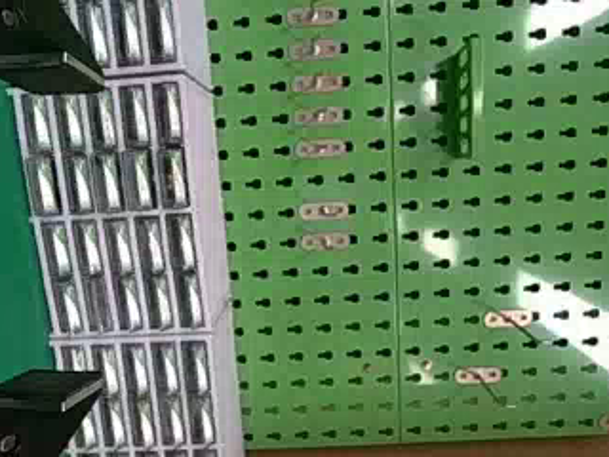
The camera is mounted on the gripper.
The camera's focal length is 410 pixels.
3D distance between point (265, 31) and point (598, 48)	0.51 m
point (440, 303) distance from lens	0.69 m
distance from camera to point (206, 185)	0.58 m
camera range to point (592, 185)	0.66 m
point (252, 59) distance to camera	0.64 m
